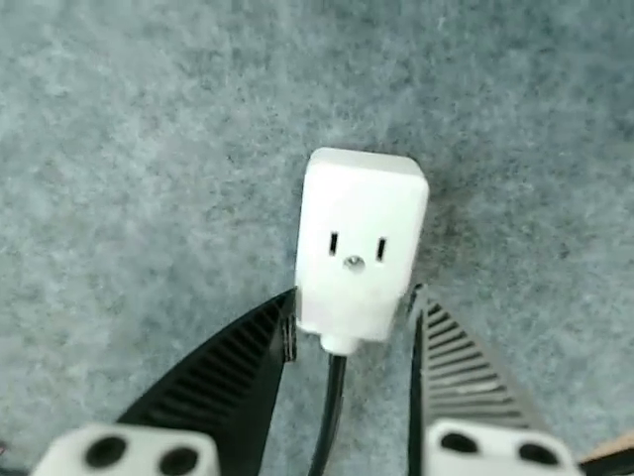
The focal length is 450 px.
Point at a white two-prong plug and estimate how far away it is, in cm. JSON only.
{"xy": [364, 202], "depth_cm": 10.7}
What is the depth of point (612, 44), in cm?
10.8
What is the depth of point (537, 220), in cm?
12.6
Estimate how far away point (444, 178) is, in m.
0.12
